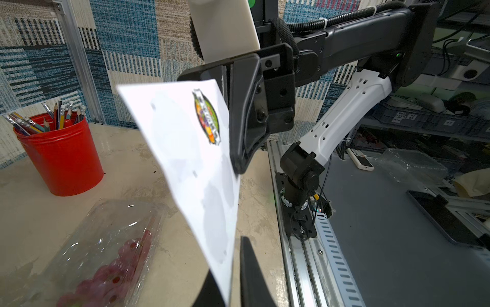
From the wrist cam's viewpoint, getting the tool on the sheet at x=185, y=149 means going up.
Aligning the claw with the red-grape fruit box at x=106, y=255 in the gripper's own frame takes 23.4 cm to the left and 21.2 cm down.
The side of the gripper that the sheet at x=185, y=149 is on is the left.
